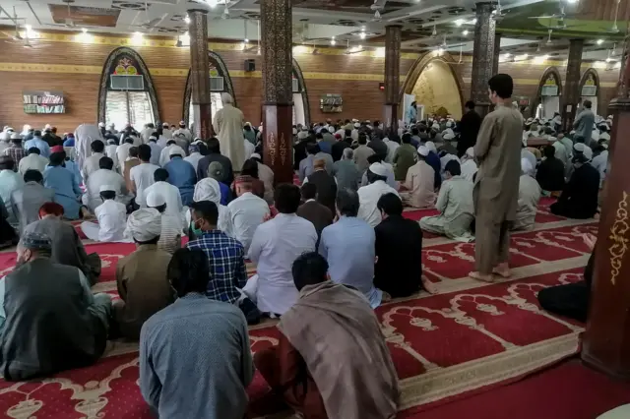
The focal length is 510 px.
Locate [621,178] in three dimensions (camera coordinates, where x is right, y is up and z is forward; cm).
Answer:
(143, 14, 235)

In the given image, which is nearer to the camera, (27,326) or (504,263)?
(27,326)

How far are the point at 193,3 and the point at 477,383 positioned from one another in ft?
28.2

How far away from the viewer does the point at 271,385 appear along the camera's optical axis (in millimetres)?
2271

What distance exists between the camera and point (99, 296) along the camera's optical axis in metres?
2.89

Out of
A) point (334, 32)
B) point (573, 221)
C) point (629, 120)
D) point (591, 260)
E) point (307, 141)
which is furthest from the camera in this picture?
point (334, 32)

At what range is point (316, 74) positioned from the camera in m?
15.8

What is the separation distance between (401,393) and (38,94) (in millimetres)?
12567

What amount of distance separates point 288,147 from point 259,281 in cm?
347

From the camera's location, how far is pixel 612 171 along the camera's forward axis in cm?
240

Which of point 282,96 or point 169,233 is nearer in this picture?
point 169,233

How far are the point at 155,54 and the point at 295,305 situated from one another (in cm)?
1289

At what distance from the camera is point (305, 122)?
619 inches

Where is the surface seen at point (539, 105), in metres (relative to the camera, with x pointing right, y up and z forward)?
(9.16, 4.23, 20.62)

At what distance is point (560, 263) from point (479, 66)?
623cm

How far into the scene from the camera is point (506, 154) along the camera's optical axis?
3623mm

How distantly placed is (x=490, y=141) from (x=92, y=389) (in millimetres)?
2950

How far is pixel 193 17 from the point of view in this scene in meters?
9.41

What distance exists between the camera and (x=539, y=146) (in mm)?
9922

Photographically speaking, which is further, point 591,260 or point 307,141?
point 307,141

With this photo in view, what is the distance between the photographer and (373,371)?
1.96 m

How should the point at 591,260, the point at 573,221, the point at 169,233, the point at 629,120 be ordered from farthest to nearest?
the point at 573,221 > the point at 169,233 > the point at 591,260 > the point at 629,120

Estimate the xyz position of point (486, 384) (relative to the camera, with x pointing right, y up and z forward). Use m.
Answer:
(0.84, -0.86, 2.48)
